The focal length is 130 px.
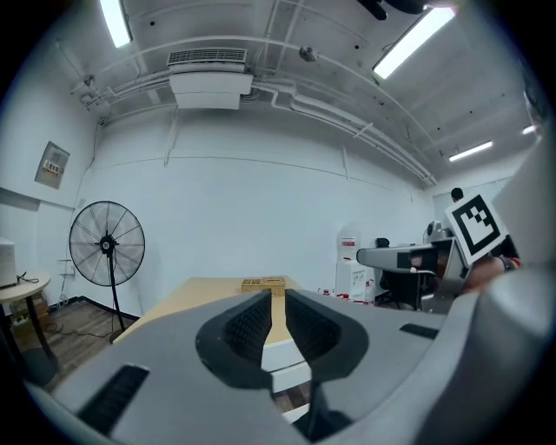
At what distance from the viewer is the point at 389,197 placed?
224.2 centimetres

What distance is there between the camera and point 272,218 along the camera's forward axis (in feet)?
5.18

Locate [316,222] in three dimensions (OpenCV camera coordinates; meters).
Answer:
(0.536, -0.014, 1.722)

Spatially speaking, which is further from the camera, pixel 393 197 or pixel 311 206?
pixel 393 197

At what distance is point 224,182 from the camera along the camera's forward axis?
4.869ft

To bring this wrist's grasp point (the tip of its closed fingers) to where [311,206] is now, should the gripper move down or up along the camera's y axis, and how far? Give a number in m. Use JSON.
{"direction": "up", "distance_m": 0.279}

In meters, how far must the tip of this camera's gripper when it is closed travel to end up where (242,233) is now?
1.42

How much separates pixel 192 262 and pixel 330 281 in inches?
70.32

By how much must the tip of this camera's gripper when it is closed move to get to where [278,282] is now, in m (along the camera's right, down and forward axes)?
(0.004, 0.381, 0.809)

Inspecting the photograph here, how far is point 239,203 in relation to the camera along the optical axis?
4.925 ft

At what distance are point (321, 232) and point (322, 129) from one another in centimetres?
184.2

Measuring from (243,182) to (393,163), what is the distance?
3585mm

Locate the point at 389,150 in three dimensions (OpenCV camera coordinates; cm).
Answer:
(213.0, -136.9, 183.7)

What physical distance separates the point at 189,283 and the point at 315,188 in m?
1.87

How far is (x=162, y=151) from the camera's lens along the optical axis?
1.31 m

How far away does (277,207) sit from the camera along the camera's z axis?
1610mm

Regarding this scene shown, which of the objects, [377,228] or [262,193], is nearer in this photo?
[262,193]

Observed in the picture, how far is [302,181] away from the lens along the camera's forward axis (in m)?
1.74

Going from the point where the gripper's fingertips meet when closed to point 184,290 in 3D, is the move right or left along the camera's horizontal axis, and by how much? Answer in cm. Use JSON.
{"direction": "left", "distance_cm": 73.4}

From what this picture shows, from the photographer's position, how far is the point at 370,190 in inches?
82.19

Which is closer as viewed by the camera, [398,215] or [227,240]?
[227,240]

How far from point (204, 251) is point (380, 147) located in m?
3.22

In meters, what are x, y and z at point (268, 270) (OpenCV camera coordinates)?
(-0.103, 0.562, 1.494)

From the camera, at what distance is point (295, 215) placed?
165.6 centimetres

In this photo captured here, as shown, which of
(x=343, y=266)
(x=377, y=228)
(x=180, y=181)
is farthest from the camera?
(x=377, y=228)

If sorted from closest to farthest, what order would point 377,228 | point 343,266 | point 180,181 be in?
point 180,181
point 343,266
point 377,228

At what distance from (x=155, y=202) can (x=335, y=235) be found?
2.40m
